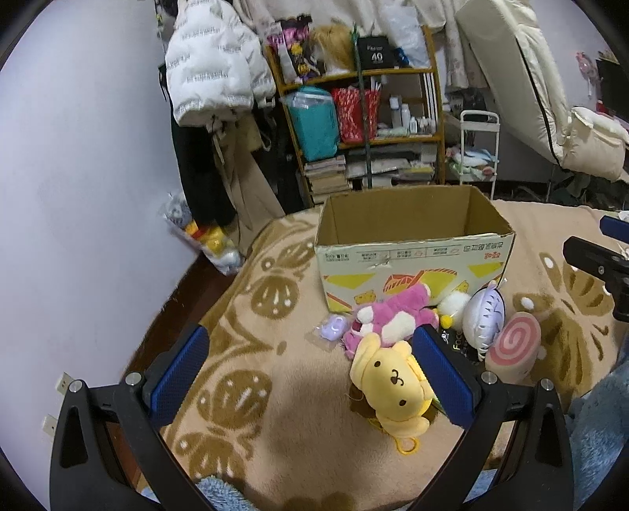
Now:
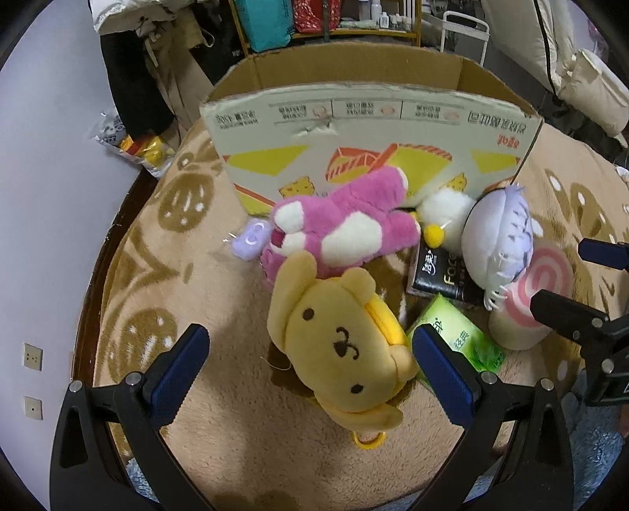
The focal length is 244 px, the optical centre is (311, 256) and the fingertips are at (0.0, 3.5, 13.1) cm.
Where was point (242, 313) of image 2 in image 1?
[326, 373]
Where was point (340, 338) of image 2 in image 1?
[393, 375]
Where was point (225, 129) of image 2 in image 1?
[329, 261]
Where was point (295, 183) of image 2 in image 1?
[365, 293]
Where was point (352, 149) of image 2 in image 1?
[399, 275]
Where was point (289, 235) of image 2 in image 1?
[364, 324]
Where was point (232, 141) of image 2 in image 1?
[332, 268]
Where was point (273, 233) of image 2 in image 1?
[354, 323]
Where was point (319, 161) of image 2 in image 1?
[380, 282]
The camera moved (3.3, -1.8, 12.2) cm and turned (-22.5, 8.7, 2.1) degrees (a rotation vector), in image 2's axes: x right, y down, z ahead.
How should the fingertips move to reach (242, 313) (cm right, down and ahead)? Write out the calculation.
In image 1: (326, 373)
Lens distortion: too large to triangulate
Estimated depth ~ 18.6 cm
Right of the camera ~ -5.5 cm
Down from the camera ~ 4.6 cm
Offset = (right, down, depth) - fingertips = (-5.5, 4.6, 18.6) - (0.0, 3.5, 13.1) = (-5.5, 1.1, 5.5) cm
If I closed now, would that point be between the fingertips? no
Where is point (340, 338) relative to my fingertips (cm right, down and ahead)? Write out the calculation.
In image 1: (393, 375)
Lens distortion: too large to triangulate
Estimated depth ~ 11.5 cm
Right of the camera ~ 1.4 cm
Down from the camera ~ 4.1 cm
Offset = (right, down, depth) - fingertips = (1.4, 4.1, 11.5) - (0.0, 3.5, 13.1) = (1.4, 0.6, -1.6) cm
If I closed now, would that point be between the fingertips? yes
